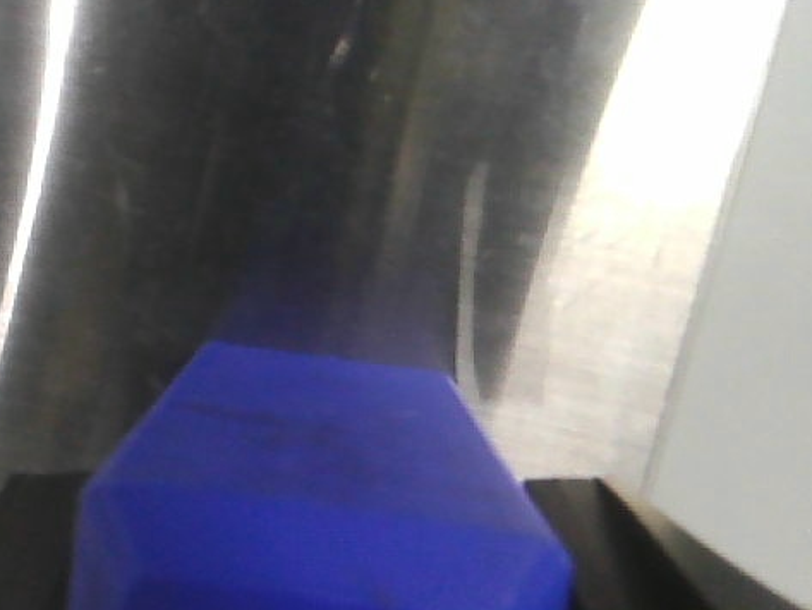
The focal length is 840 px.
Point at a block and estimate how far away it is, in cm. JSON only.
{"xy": [320, 476], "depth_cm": 8.1}
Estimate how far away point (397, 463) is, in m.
0.088
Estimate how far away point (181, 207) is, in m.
0.134
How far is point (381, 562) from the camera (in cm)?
7.0
